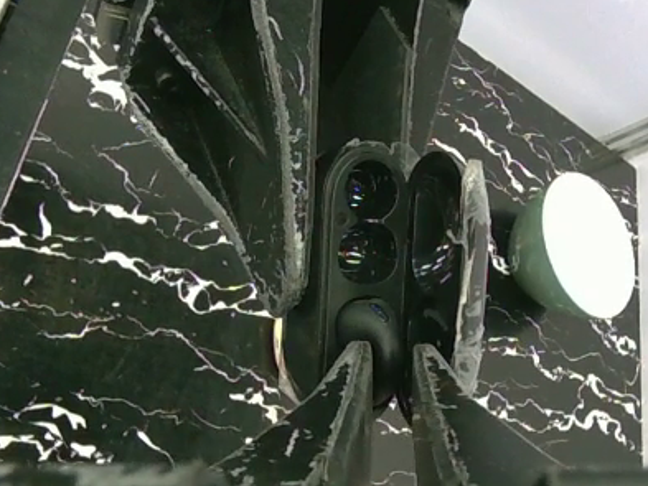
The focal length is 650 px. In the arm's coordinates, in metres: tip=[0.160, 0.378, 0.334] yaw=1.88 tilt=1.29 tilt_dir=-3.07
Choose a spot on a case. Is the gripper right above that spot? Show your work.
Case: pixel (368, 238)
Spot straight below the gripper: (386, 352)
Offset right in the picture ≈ -0.007 m
Offset up in the picture ≈ 0.026 m
Picture right, in the arm's axes = (cos(yaw), sin(yaw)) = (cos(1.88), sin(1.88)) = (-0.304, 0.953)
Picture up, in the arm's axes = (-sin(yaw), cos(yaw)) = (-0.953, -0.304)
Move = offset right × picture right + offset up × picture up = -0.007 × (-0.304, 0.953) + 0.026 × (-0.953, -0.304) = (-0.023, -0.015) m
Target = tip + move = (0.160, 0.378) + (-0.023, -0.015) = (0.137, 0.363) m
Distance to move = √((-0.023)² + (-0.015)²) = 0.027 m
Lined up (within 0.02 m)? 0.027 ≥ 0.02, so no
